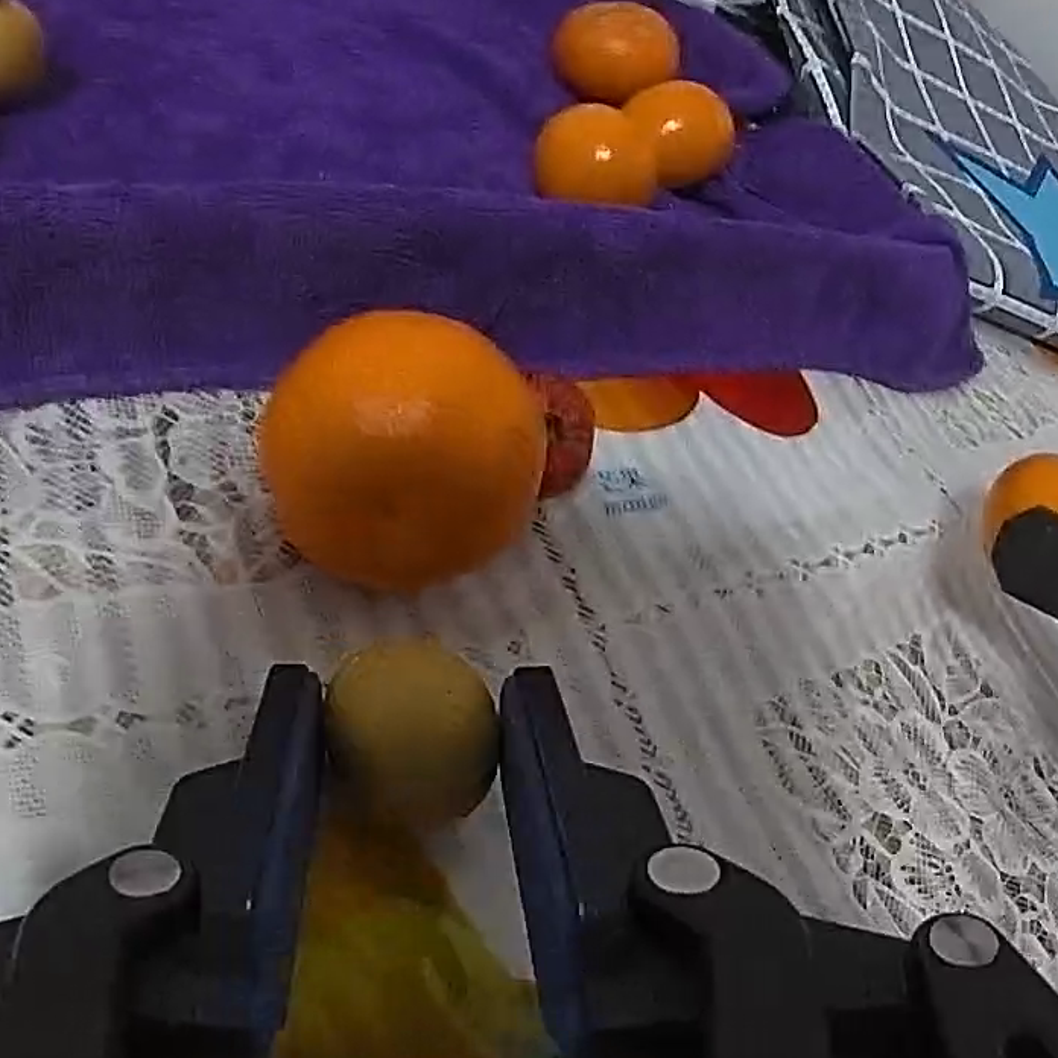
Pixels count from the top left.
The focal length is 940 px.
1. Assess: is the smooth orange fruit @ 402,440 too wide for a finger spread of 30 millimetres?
yes
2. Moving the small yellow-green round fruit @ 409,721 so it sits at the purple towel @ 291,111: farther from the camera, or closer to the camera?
farther
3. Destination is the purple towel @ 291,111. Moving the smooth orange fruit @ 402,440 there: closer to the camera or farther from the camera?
farther
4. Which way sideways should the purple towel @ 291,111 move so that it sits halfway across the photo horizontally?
right
